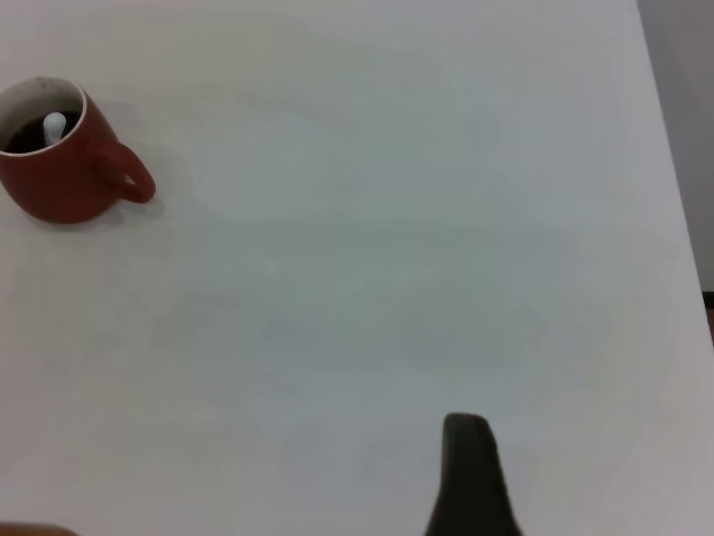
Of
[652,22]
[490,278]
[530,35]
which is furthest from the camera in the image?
[652,22]

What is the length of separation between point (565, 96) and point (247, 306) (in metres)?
0.351

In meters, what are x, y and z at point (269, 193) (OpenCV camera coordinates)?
(-0.074, -0.063, 0.574)

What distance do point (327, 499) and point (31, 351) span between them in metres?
0.242

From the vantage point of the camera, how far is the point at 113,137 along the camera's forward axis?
0.545 metres

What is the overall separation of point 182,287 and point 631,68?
460 mm

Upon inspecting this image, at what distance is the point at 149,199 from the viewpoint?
56.3 centimetres

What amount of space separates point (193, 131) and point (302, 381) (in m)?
0.254

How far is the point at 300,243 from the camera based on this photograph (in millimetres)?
550

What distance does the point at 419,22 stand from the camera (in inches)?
26.63

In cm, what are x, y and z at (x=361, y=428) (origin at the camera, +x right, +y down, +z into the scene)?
(0.3, 11.3, 47.8)

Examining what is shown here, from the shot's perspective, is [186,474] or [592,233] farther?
[592,233]

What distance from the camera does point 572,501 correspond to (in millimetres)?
457

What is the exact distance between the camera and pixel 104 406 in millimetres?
482

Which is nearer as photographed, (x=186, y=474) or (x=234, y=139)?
(x=186, y=474)

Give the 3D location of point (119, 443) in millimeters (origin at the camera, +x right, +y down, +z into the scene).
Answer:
(-163, 121, 470)

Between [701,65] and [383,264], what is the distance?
0.546 metres

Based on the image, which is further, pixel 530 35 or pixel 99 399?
pixel 530 35

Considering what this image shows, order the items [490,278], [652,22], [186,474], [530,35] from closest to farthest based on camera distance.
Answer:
1. [186,474]
2. [490,278]
3. [530,35]
4. [652,22]

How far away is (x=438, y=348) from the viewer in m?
0.509

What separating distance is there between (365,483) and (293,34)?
16.95 inches

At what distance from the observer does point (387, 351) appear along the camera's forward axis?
0.506m

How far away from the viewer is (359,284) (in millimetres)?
533
